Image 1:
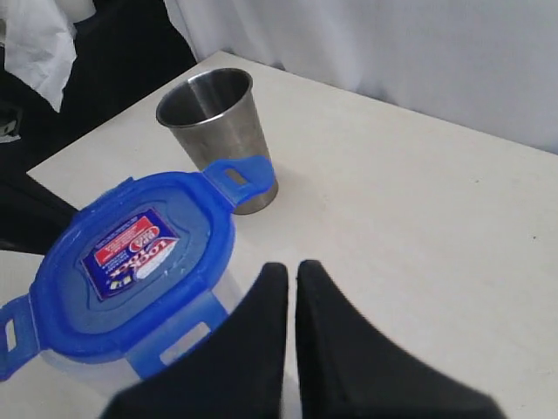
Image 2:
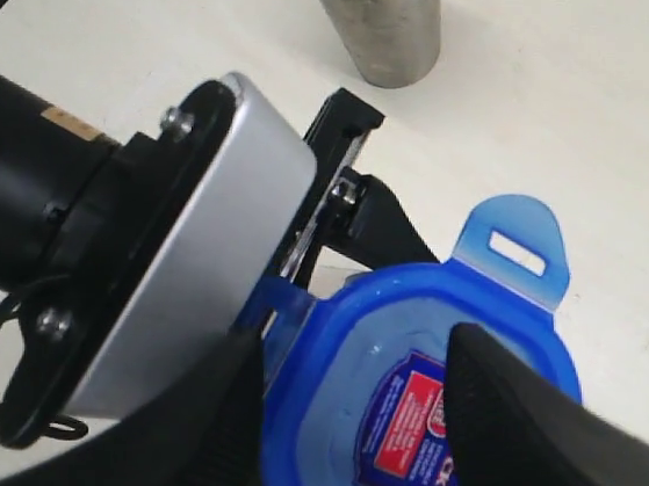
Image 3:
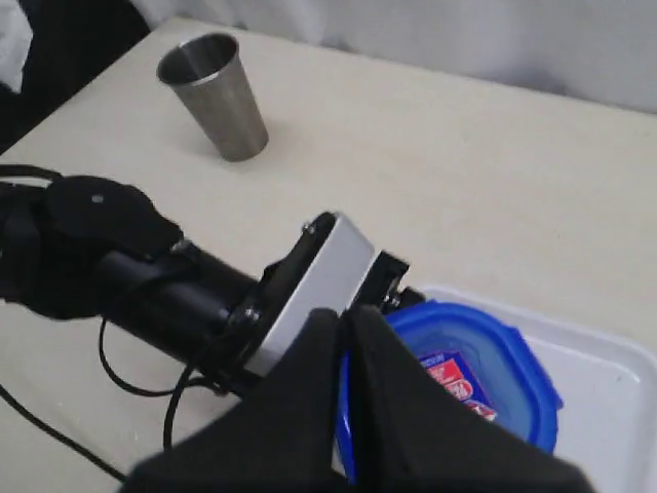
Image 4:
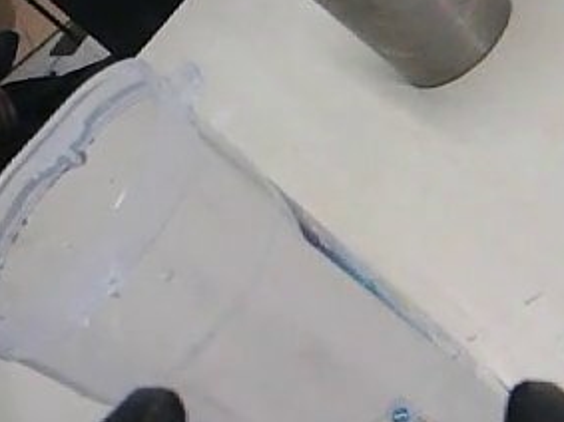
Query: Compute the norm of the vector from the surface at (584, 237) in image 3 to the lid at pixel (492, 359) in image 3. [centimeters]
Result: 26.6 centimetres
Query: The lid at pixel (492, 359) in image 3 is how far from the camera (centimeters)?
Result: 21.4 centimetres
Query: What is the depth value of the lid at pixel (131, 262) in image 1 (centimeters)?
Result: 16.8 centimetres
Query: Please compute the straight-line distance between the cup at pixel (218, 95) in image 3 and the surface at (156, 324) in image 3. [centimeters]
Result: 33.0 centimetres
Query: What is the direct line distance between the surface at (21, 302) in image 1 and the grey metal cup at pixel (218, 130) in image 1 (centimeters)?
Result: 20.1 centimetres
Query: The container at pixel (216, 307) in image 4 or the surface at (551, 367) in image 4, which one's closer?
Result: the container at pixel (216, 307) in image 4
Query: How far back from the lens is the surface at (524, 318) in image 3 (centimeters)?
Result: 39.1 centimetres
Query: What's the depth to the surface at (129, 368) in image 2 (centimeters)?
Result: 11.6 centimetres
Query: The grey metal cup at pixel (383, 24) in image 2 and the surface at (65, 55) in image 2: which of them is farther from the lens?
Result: the surface at (65, 55) in image 2
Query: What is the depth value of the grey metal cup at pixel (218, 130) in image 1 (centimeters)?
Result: 34.6 centimetres
